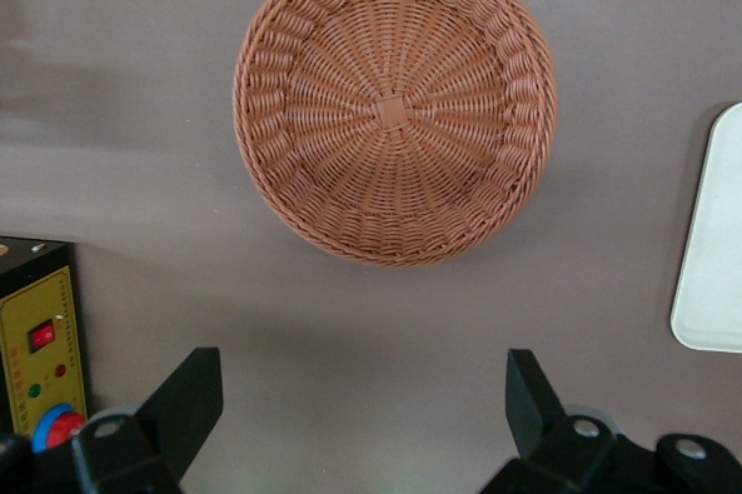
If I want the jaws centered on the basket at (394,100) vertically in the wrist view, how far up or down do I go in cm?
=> It's 9.6 cm up.
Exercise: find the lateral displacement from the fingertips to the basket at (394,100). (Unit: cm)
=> 0.5 cm right, approximately.
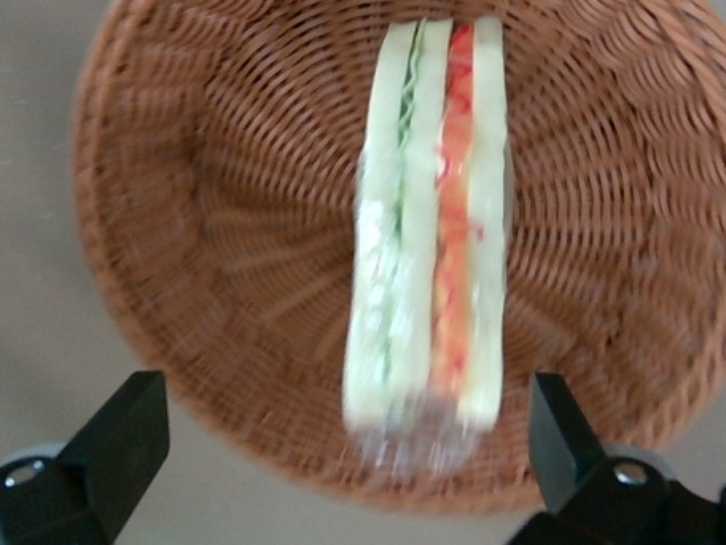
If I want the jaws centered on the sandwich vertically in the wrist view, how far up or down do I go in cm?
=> It's 3.1 cm up.
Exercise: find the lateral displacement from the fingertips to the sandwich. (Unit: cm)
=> 2.2 cm right, approximately.
